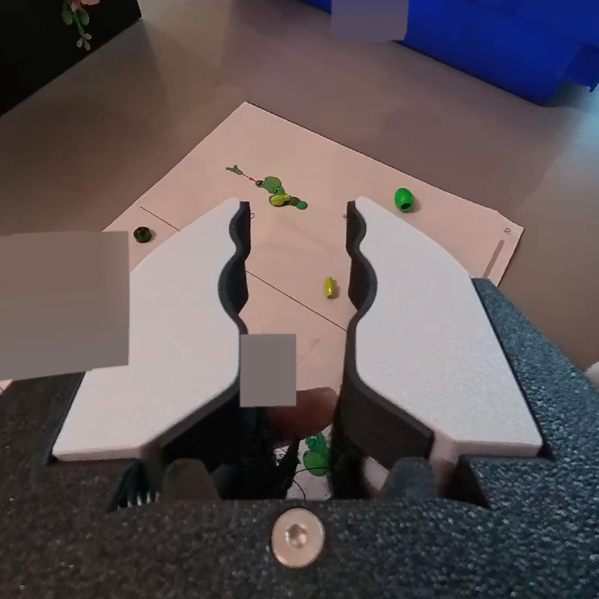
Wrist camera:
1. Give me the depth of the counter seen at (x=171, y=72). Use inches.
That's 10.6 in.
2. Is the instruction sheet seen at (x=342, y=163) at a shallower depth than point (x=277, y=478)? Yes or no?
No.
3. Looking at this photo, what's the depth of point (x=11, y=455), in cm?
I'd estimate 6.7 cm.
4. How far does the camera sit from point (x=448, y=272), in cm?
Depth: 9.6 cm.
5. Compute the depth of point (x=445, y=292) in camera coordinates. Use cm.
Around 9.1 cm.
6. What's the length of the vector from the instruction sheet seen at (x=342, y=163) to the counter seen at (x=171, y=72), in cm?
13.4 cm
